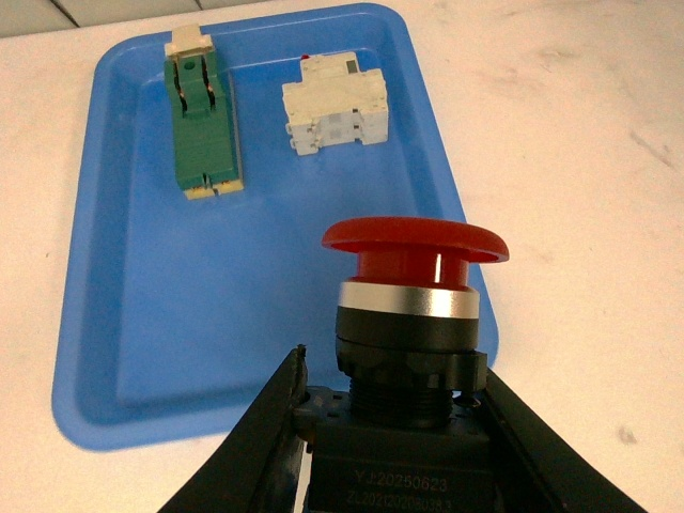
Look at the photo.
### Longest side of the green-topped beige block — how long?
A: 8.6 cm
B: 5.4 cm
C: 13.7 cm
D: 3.4 cm
C

### How far from the camera would you say the white blocky component is?
A: 21.7 cm
B: 15.3 cm
C: 30.7 cm
D: 10.8 cm
C

### which is nearer, the blue tray or the button
A: the blue tray
B: the button
B

### is the white blocky component thinner than 10 cm across
A: Yes
B: No
A

### Hey, how wide's the green-topped beige block?
A: 7.4 cm
B: 2.6 cm
C: 4.4 cm
C

